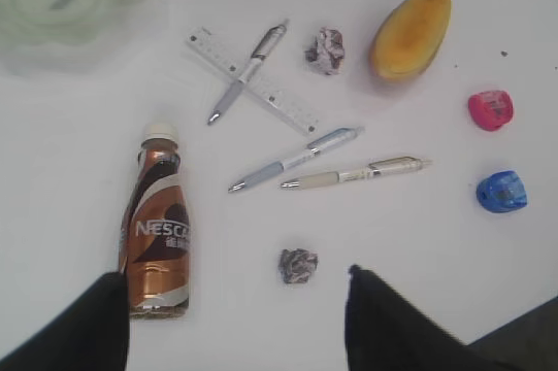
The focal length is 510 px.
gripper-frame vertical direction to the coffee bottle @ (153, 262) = down
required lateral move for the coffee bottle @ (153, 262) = left
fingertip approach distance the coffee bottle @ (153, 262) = 24 centimetres
